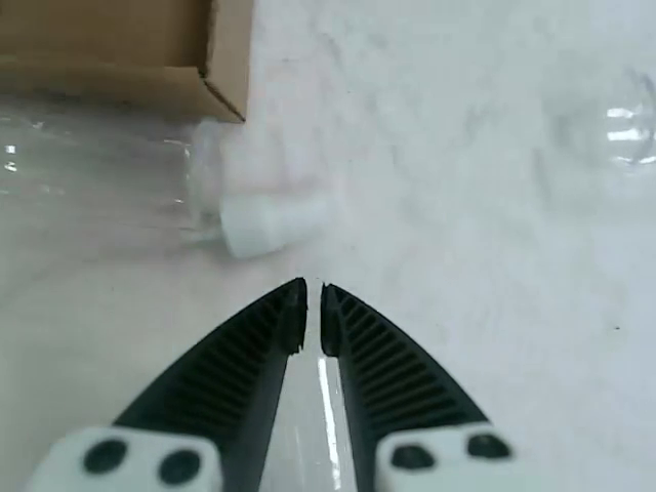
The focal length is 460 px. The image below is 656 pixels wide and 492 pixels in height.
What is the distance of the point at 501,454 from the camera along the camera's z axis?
0.076 m

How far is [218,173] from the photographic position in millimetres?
192

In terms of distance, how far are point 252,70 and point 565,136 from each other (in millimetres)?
130

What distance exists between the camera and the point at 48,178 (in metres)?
0.196

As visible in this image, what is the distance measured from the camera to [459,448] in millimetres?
76

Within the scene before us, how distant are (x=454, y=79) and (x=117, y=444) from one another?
173mm

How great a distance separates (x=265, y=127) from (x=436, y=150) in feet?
0.232

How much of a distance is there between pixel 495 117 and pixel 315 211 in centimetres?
8.2

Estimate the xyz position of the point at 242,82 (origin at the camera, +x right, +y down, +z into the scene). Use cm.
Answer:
(-3.7, -6.3, 17.9)

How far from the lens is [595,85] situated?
0.186m

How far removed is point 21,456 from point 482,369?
0.647 ft

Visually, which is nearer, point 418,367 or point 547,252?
point 418,367

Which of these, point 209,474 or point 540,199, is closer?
point 209,474

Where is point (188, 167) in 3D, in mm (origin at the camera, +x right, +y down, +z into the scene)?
(-62, -33, 192)

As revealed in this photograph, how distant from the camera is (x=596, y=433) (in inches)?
7.23

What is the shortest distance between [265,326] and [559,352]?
12.8cm

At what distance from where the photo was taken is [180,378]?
94mm

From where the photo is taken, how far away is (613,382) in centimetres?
18.4

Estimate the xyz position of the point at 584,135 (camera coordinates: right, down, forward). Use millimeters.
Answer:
(99, -44, 186)

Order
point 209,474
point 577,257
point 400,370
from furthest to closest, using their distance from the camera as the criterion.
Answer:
1. point 577,257
2. point 400,370
3. point 209,474

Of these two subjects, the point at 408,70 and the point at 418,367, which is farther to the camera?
the point at 408,70

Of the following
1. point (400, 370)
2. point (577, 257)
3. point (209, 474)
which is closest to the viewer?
point (209, 474)

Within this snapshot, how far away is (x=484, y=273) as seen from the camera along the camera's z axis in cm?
18.6
